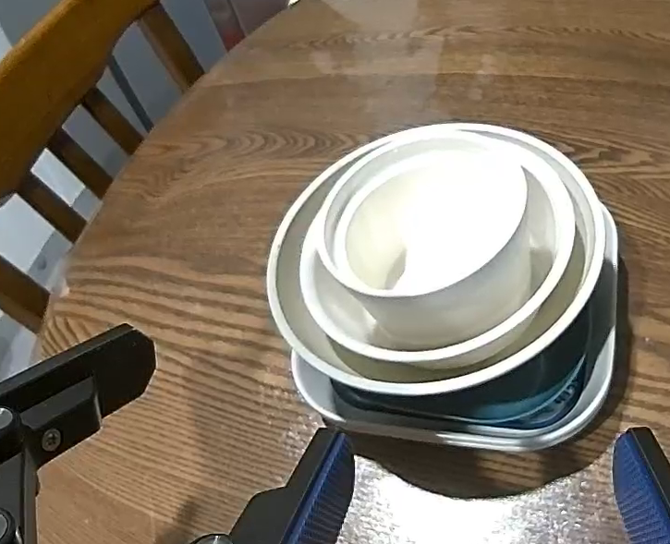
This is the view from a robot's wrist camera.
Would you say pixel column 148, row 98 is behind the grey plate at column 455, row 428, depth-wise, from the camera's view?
Yes
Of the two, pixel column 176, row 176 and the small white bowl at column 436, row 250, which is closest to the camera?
The small white bowl at column 436, row 250
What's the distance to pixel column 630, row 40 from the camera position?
Approx. 38.2 centimeters
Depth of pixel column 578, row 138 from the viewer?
Approx. 33.2 centimeters
